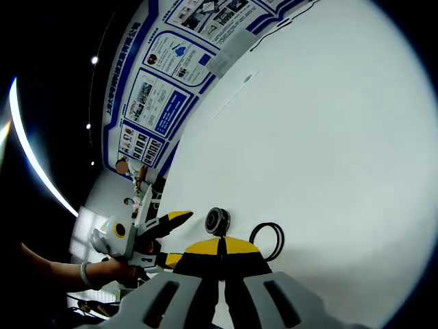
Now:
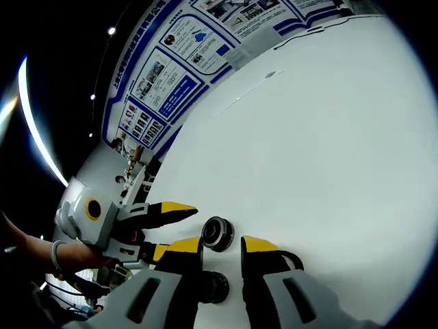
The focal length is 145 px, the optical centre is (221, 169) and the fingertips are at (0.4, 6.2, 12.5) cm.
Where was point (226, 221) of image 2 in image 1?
[223, 210]
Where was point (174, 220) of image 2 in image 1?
[178, 224]
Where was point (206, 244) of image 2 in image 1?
[208, 231]
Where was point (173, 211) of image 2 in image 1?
[176, 217]
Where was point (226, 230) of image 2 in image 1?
[223, 217]
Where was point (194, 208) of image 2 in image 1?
[190, 212]
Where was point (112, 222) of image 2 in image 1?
[134, 238]
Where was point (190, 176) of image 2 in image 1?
[192, 184]
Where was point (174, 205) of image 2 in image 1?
[177, 213]
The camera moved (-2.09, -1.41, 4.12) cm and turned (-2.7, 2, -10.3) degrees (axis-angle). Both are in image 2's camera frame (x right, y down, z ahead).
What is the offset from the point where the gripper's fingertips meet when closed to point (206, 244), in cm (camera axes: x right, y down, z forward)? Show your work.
Same point in image 1: (208, 231)
Lens distortion: too large to triangulate
Depth by eye ≈ 15.9 cm
Right of the camera ≈ -1.9 cm
Down from the camera ≈ 9.1 cm
From the fingertips = (right, down, depth) - fingertips = (-1.9, 9.1, 15.9) - (0.4, 6.2, 12.5) = (-2.3, 2.9, 3.4) cm
Between the fingers? no
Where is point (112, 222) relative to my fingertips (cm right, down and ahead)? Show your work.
Same point in image 1: (134, 238)
Lens distortion: too large to triangulate
Depth by eye ≈ 15.2 cm
Right of the camera ≈ -15.4 cm
Down from the camera ≈ 7.5 cm
From the fingertips = (right, down, depth) - fingertips = (-15.4, 7.5, 15.2) - (0.4, 6.2, 12.5) = (-15.8, 1.3, 2.7) cm
Between the fingers? no
